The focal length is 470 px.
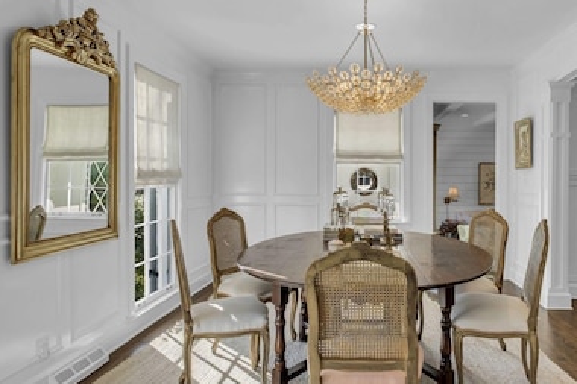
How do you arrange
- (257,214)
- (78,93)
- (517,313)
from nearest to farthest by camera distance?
1. (517,313)
2. (78,93)
3. (257,214)

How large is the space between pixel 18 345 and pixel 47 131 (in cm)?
114

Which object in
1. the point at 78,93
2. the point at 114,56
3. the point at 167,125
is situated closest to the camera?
the point at 78,93

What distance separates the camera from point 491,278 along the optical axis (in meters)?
3.35

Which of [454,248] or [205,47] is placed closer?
[454,248]

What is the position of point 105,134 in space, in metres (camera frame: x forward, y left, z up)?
(3.34, 1.18, 0.39)

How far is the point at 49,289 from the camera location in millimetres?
2963

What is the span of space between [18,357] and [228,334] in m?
1.09

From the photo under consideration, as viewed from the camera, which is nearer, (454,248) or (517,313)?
(517,313)

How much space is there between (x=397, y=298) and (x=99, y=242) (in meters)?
2.31

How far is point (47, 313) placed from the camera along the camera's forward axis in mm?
2954

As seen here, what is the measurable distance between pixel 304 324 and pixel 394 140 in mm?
2709

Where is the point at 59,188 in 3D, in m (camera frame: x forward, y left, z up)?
(2.94, 1.28, 0.02)

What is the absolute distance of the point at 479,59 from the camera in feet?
15.8

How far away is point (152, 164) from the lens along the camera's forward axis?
4234 mm

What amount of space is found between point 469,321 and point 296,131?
3588 millimetres

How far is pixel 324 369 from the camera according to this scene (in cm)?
190

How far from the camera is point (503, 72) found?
17.1 ft

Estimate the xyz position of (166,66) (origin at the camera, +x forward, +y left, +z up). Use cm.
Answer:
(449, 108, 115)

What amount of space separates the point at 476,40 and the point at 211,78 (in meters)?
3.05

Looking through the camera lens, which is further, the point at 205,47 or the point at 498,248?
the point at 205,47

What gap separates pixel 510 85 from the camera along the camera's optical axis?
520cm

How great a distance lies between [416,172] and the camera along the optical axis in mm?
5407
